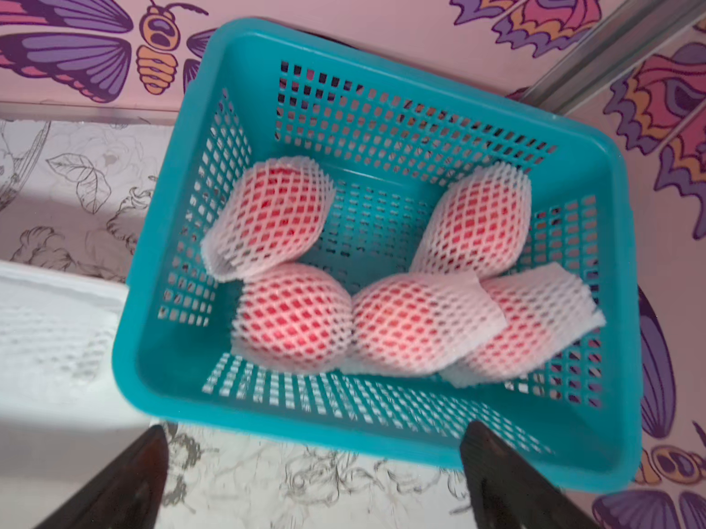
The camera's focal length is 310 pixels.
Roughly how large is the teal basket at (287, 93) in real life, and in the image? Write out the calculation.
Physical size ≈ 35.4 cm
Edges: (149, 208), (636, 293)
Size in pixels = sqrt((636 - 149)^2 + (293 - 208)^2) = 494 px
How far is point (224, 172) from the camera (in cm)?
25.2
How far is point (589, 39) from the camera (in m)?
0.279
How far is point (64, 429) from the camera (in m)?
0.247
